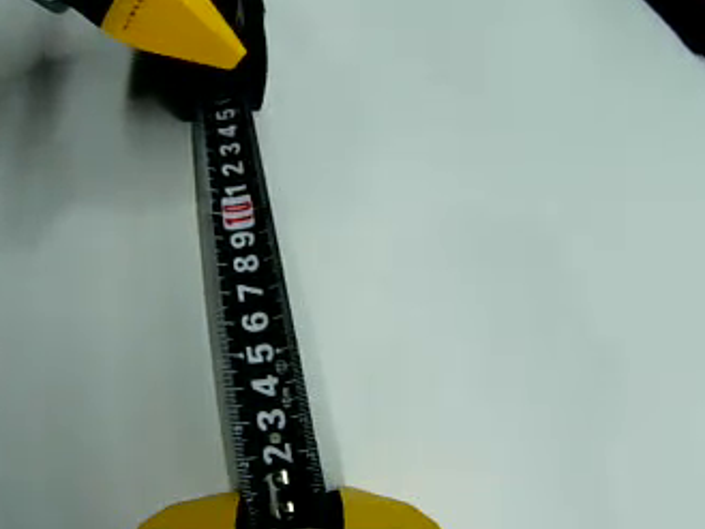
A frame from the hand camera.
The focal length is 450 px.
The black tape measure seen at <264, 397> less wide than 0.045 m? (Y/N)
Y
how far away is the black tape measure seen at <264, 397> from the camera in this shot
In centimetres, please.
11.7
